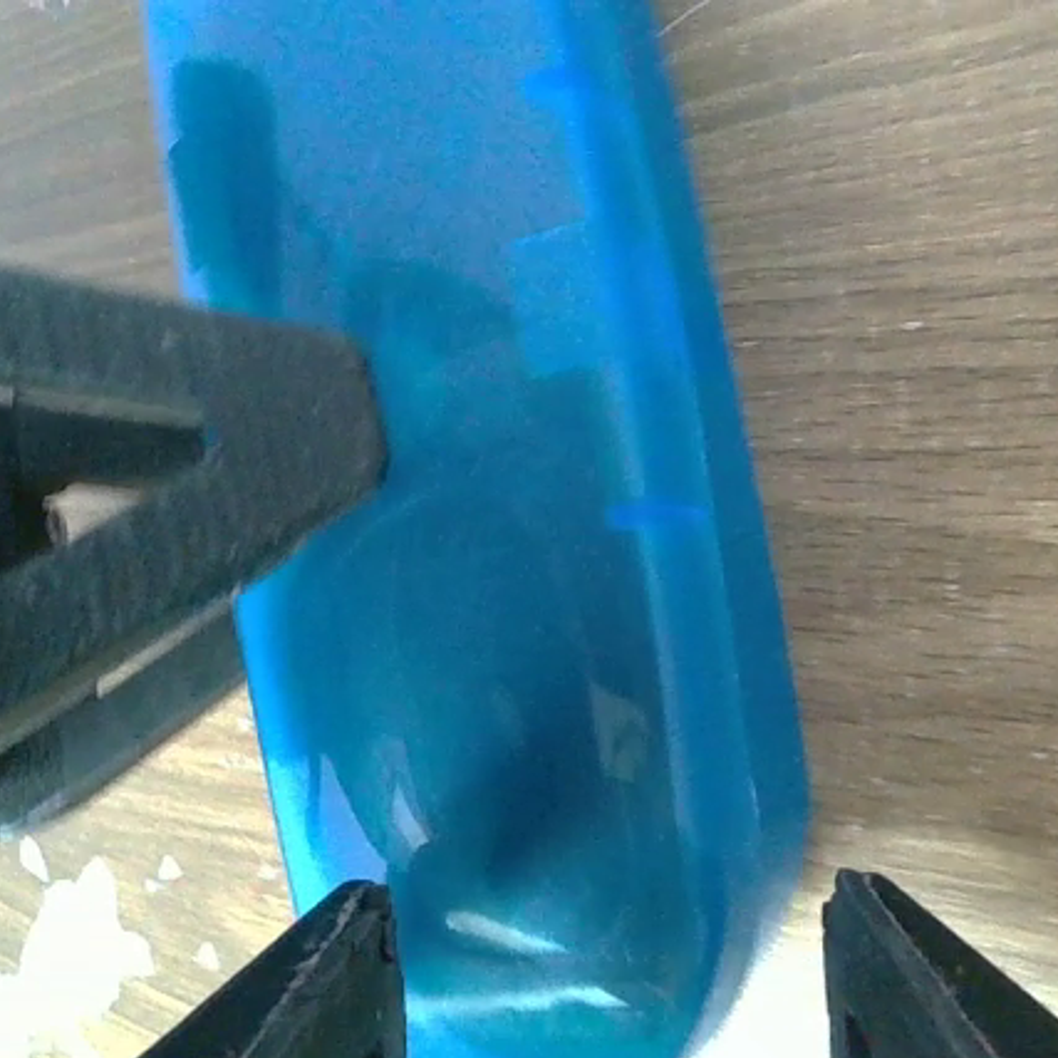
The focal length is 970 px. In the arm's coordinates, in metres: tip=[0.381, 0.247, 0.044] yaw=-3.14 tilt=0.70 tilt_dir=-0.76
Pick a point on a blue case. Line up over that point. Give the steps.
Blue case: pixel (519, 670)
Going straight down, the gripper lands at: (659, 905)
Error right in the image ≈ -0.016 m
Error up in the image ≈ 0.024 m
Image right, in the arm's axes = (cos(yaw), sin(yaw)) = (cos(-3.14), sin(-3.14)) = (-1.000, -0.002)
Image up, in the arm's axes = (-sin(yaw), cos(yaw)) = (0.002, -1.000)
Move = error right × image right + error up × image up = -0.016 × (-1.000, -0.002) + 0.024 × (0.002, -1.000) = (0.016, -0.024) m
New position = tip + move = (0.381, 0.247) + (0.016, -0.024) = (0.397, 0.223) m
Length of the move = √(0.016² + (-0.024)²) = 0.029 m
Lined up already (within 0.02 m)? 0.029 ≥ 0.02, so no
